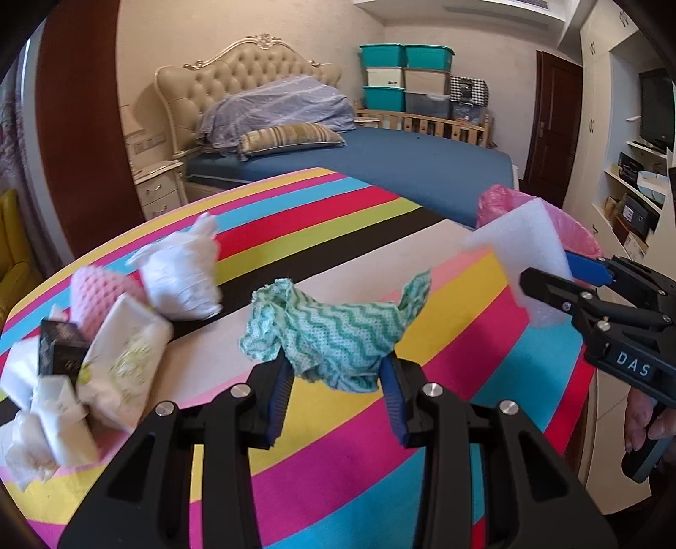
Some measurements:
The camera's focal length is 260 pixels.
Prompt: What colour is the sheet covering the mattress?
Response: The sheet on the mattress is blue.

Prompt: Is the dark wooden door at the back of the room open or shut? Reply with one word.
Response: Shut

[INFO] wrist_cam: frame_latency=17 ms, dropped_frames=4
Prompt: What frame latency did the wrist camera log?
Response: 17 ms

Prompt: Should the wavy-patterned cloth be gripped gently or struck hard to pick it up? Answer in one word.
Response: Gently

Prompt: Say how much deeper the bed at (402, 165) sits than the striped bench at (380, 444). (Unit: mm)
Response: 861 millimetres

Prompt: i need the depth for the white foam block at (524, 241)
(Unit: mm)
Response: 128 millimetres

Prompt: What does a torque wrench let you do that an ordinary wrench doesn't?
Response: It lets you tighten a bolt or nut to a specific torque.

